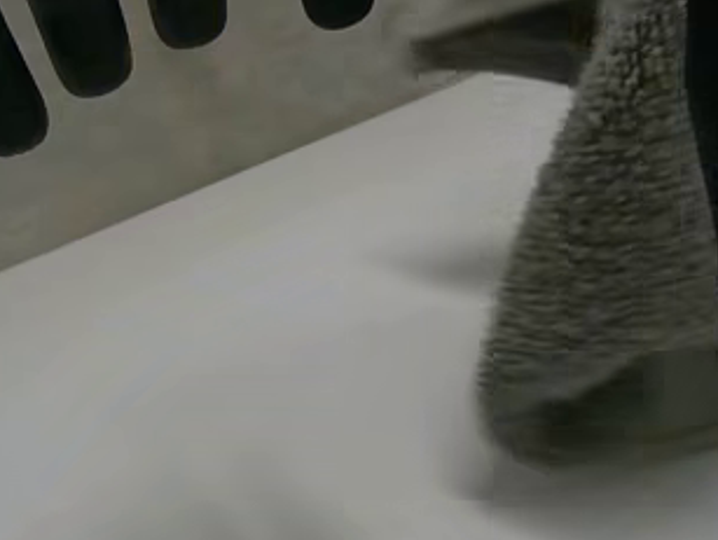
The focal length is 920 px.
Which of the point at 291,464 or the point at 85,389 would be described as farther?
the point at 85,389

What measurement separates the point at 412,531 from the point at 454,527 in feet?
0.041

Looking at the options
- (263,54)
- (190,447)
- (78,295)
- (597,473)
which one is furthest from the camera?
(263,54)

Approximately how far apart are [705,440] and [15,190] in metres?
0.551

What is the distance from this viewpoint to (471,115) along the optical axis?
0.690m

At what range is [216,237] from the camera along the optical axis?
586 mm

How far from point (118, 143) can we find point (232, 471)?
435mm

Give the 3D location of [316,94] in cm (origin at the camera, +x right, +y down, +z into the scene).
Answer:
(-3.5, -14.4, 76.5)

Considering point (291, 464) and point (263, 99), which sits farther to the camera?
point (263, 99)

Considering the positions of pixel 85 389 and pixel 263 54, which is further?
pixel 263 54

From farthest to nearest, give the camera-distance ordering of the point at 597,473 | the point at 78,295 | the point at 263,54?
1. the point at 263,54
2. the point at 78,295
3. the point at 597,473

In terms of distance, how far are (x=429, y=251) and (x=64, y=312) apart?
227 millimetres

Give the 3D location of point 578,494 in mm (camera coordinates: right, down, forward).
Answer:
(63, 65, 261)

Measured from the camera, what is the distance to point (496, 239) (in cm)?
45.1

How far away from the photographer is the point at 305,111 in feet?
2.502

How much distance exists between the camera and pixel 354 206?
563 mm

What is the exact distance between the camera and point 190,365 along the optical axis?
415 millimetres

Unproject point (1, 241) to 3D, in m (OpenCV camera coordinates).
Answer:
(-0.265, -0.020, 0.677)

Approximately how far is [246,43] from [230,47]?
0.014 m

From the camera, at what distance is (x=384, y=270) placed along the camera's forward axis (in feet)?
1.484

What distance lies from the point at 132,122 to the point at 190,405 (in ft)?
1.241

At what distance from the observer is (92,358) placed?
1.493 ft

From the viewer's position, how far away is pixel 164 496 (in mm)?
320
